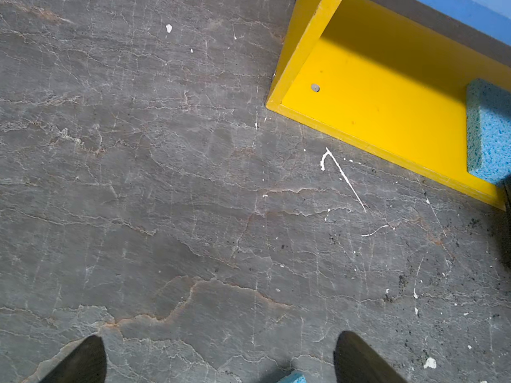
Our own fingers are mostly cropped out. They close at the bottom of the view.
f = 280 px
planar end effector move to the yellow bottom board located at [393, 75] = Right: 199 mm, up: 59 mm.
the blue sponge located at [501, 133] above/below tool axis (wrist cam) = Up: 8 mm.
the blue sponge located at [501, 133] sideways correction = Right: 307 mm.
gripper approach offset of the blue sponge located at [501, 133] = 233 mm.
